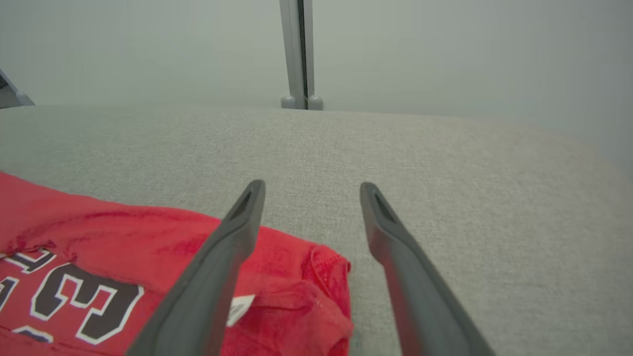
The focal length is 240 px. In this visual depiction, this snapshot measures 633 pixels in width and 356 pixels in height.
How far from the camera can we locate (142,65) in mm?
629

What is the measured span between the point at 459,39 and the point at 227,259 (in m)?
0.594

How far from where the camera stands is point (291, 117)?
330mm

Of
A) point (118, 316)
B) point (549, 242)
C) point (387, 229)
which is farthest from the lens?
point (549, 242)

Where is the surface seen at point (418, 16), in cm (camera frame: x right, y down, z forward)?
(20.2, -31.0, 46.1)

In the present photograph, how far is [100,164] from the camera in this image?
25.5 cm

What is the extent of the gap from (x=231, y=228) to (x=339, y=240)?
11.7 cm

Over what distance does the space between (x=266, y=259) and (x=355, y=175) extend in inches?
4.51

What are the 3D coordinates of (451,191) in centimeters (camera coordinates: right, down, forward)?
(12.3, 1.4, 21.5)

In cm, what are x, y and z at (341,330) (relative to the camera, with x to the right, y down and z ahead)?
(1.2, 6.5, 10.0)

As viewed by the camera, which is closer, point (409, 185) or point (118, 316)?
point (118, 316)

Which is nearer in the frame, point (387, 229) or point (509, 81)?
point (387, 229)

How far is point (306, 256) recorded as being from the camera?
6.22 inches

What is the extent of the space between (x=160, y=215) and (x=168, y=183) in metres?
0.063

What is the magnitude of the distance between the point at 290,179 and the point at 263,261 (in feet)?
0.290

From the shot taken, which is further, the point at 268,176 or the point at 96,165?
the point at 96,165

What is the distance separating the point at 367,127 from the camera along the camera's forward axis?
303mm

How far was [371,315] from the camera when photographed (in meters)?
0.146

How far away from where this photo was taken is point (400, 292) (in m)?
0.067

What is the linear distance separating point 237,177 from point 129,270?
11.2 cm

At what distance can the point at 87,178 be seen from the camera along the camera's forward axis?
0.240 meters

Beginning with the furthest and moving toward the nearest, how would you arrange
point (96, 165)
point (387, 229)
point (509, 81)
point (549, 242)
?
point (509, 81)
point (96, 165)
point (549, 242)
point (387, 229)

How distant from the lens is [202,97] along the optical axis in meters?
0.665
